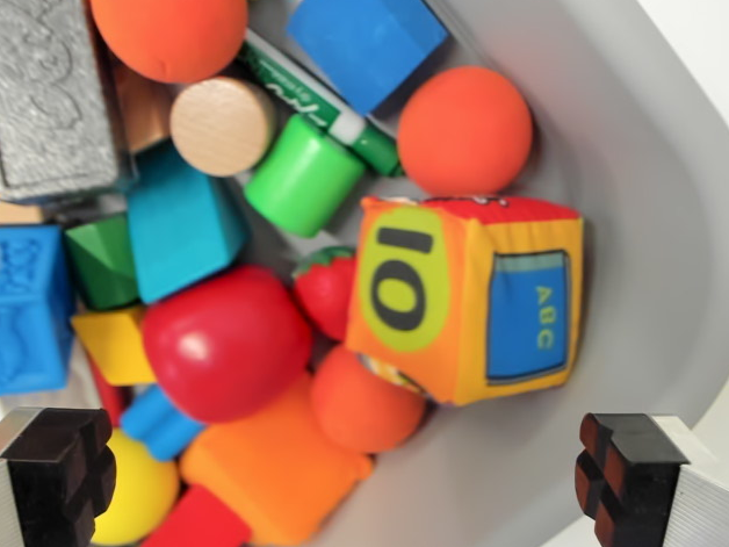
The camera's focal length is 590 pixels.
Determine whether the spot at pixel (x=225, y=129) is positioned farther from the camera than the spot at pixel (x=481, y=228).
Yes

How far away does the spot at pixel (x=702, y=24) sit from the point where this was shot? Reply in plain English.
Roughly 291 mm from the viewpoint.

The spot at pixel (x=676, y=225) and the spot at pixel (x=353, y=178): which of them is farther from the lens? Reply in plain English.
The spot at pixel (x=353, y=178) lies farther out.

